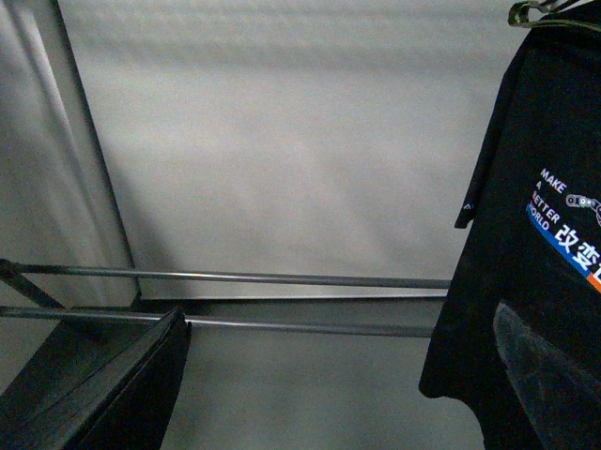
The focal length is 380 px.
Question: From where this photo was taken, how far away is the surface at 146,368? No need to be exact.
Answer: 3 inches

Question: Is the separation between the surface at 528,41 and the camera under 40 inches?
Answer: yes

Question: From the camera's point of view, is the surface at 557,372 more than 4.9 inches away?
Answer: no

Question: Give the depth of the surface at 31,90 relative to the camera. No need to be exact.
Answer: 47 inches

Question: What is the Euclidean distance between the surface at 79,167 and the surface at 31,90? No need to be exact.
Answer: 11 inches

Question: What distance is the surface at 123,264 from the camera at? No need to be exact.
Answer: 64 inches

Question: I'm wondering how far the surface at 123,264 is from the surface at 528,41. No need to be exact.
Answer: 64 inches

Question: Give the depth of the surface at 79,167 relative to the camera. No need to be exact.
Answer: 53 inches

